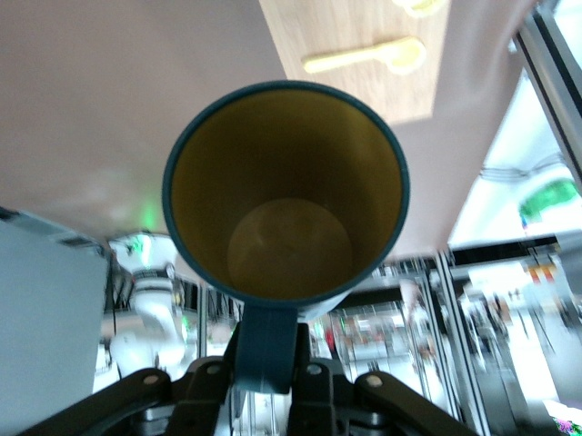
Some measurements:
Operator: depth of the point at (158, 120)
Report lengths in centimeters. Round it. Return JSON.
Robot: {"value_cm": 64}
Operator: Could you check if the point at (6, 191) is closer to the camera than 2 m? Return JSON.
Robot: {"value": true}
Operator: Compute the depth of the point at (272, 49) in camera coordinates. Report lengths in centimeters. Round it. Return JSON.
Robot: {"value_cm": 52}
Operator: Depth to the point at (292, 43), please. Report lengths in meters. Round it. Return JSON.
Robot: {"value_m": 0.50}
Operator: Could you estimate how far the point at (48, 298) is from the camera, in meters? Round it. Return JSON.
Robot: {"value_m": 1.08}
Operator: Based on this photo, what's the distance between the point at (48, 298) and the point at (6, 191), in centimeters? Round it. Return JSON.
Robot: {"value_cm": 41}
